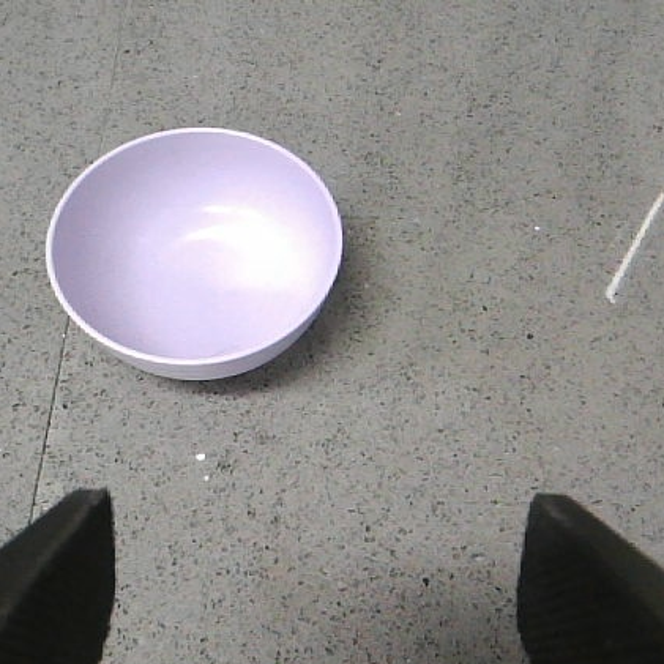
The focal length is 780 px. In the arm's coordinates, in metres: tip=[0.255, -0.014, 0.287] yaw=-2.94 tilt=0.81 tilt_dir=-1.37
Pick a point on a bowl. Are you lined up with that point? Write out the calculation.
Bowl: pixel (193, 253)
Going straight down, the gripper lands at: (306, 662)
Gap right in the image ≈ -0.063 m
Gap up in the image ≈ 0.197 m
Image right, in the arm's axes = (cos(yaw), sin(yaw)) = (cos(-2.94), sin(-2.94)) = (-0.980, -0.200)
Image up, in the arm's axes = (-sin(yaw), cos(yaw)) = (0.200, -0.980)
Move = gap right × image right + gap up × image up = -0.063 × (-0.980, -0.200) + 0.197 × (0.200, -0.980) = (0.101, -0.180) m
New position = tip + move = (0.255, -0.014) + (0.101, -0.180) = (0.356, -0.194) m
Length of the move = √(0.101² + (-0.180)²) = 0.206 m
Lined up (within 0.02 m)? 0.206 ≥ 0.02, so no
